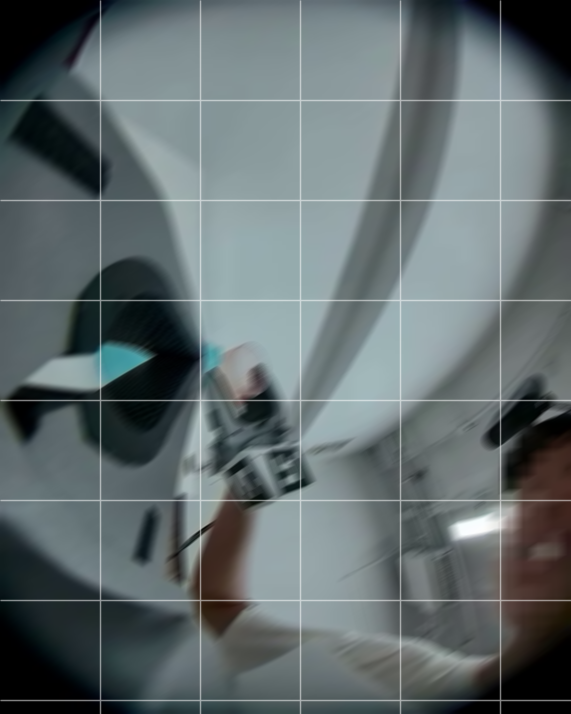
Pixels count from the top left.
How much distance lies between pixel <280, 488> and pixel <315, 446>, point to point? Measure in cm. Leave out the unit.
197.9
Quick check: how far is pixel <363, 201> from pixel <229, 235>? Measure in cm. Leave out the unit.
53.1
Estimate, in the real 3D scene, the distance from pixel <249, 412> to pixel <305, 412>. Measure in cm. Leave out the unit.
127.8
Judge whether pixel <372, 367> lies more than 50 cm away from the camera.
yes
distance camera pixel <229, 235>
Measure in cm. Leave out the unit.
52.2
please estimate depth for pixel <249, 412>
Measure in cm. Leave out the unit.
28.2
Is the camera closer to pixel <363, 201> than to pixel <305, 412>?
yes
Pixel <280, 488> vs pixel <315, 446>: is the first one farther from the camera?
no
